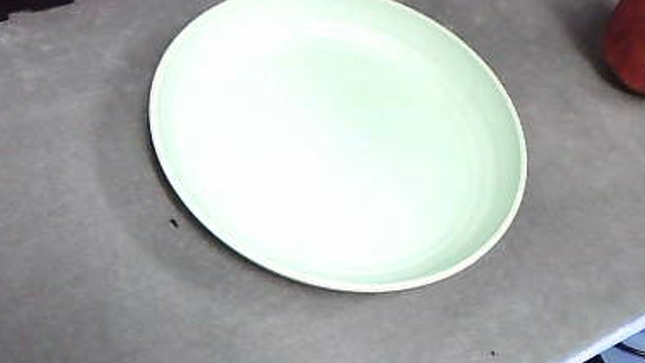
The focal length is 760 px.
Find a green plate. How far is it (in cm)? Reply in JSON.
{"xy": [335, 135], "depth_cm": 42.1}
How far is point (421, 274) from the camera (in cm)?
38.0
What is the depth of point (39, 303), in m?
0.34
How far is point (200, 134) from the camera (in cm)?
39.9
